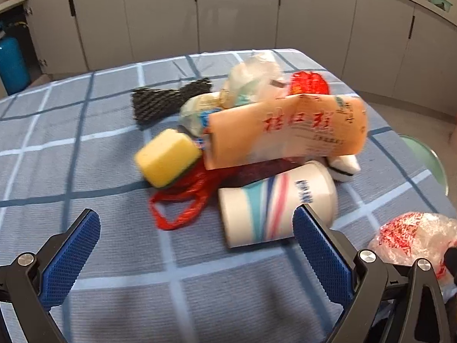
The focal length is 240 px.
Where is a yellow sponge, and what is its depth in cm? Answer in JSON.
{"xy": [164, 156], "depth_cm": 20.5}
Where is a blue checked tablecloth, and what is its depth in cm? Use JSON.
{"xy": [43, 158], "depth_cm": 28.8}
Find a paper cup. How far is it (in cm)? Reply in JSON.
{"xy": [274, 201], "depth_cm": 16.6}
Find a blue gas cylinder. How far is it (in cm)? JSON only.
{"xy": [9, 62], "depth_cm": 127.9}
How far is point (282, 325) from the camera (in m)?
0.133
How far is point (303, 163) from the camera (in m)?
0.214
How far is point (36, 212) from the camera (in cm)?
22.3
